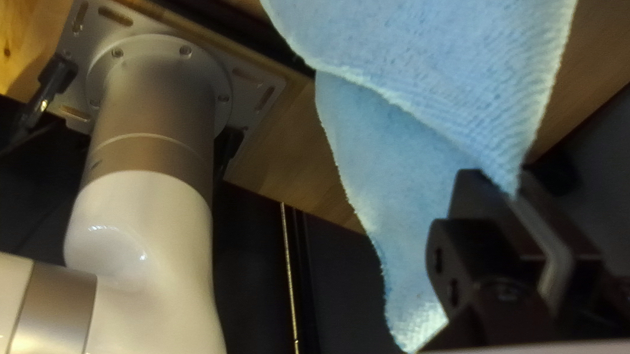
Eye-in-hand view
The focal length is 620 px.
Prompt: how far away is the surface at [274, 139] from the camera in this shot
A) 0.60 metres B) 0.39 metres
Response: A

Prompt: how far is it the surface at [21, 267] to the surface at [440, 233]
A) 0.26 metres B) 0.03 metres C) 0.12 metres D) 0.06 metres
Response: A

Prompt: If I drew a straight line from the surface at [274, 150] to the surface at [106, 227], how long would it be?
A) 0.17 metres B) 0.25 metres C) 0.11 metres D) 0.07 metres
Response: B

Prompt: Say the depth of the surface at [533, 248].
A) 0.03 metres B) 0.06 metres C) 0.26 metres D) 0.12 metres
Response: D

Prompt: How far apart, point to point, are the surface at [533, 248] and the surface at [274, 139]?
A) 2.12 metres B) 0.49 metres C) 0.23 metres D) 1.02 metres
Response: B

Prompt: The surface at [21, 267] or the surface at [106, 227]: which one is nearer the camera?
A) the surface at [106, 227] B) the surface at [21, 267]
Response: B

